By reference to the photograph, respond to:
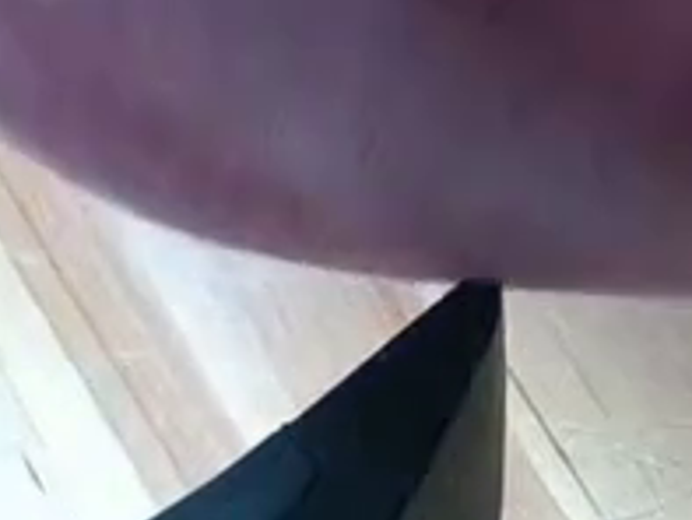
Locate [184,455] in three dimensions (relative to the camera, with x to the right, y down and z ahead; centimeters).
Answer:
(-2.2, 2.7, 17.3)

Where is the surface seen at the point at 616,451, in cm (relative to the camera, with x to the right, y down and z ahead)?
(2.9, 2.0, 12.1)

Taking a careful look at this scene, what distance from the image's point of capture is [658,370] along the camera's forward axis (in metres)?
0.11

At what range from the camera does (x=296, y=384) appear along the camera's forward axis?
153 millimetres

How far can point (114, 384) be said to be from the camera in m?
0.18

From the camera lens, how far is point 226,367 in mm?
161

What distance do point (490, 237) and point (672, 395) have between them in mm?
25

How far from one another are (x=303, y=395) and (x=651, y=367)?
0.05 metres

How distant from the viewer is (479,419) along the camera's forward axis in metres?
0.09

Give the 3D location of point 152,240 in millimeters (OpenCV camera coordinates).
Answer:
(-25, -3, 165)

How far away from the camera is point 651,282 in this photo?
0.357 ft

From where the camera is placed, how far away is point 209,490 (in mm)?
72

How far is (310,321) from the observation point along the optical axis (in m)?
0.15

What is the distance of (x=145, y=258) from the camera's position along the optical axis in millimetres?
167
